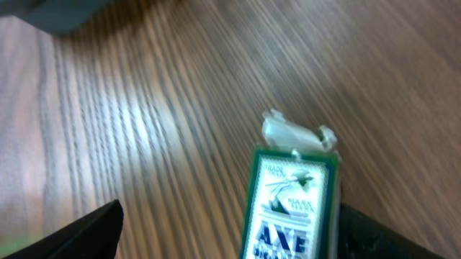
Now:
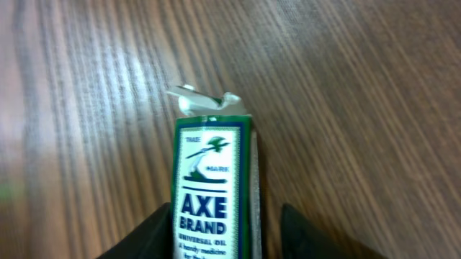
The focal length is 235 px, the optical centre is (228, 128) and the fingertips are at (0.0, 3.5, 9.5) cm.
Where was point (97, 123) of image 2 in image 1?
[107, 179]
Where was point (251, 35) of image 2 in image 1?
[239, 96]
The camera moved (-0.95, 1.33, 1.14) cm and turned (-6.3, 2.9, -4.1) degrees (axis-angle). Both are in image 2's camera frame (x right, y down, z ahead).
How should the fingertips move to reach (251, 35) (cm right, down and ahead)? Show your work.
In image 1: (239, 96)
Lens distortion: small
Corrected for the turn = (239, 96) rotated by (6.3, -2.9, 4.1) degrees = (230, 70)
Disparity in y = 70 − 35 = 35 px
Pixels from centre = 70 − 128 = -58 px
Depth = (focal length × move down − pixels from centre × move ahead) / disparity = (235 × 1.33 − (-58) × 1.14) / 35 = (312.55 − (-66.12)) / 35 = 378.67 / 35 = 10.8 cm
Right of the camera = (x − centre x) × depth / focal length = (251 − 228) × 10.8 / 235 = 1.1 cm
Down from the camera = (y − centre y) × depth / focal length = (35 − 128) × 10.8 / 235 = -4.3 cm
From the fingertips = (right, down, depth) − fingertips = (1.1, -4.3, 10.8) − (0.0, 3.5, 9.5) = (1.1, -7.8, 1.3) cm
Between the fingers? no
